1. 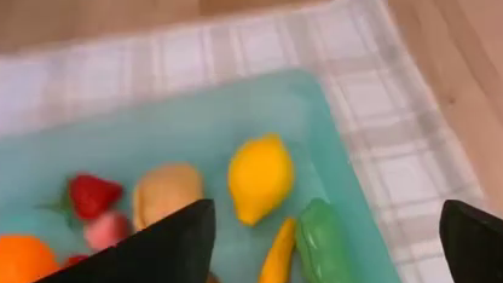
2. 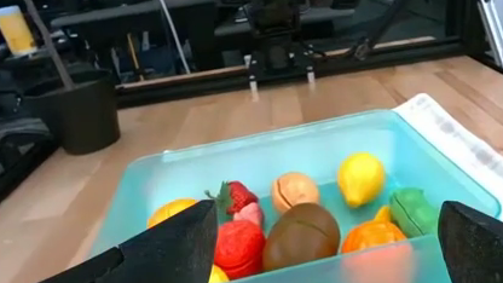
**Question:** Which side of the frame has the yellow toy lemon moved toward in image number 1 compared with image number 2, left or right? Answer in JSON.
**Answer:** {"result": "left"}

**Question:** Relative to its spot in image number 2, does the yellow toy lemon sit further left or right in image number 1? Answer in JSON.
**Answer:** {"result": "left"}

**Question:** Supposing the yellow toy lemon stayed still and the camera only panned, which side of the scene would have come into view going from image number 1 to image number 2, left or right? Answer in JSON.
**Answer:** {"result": "left"}

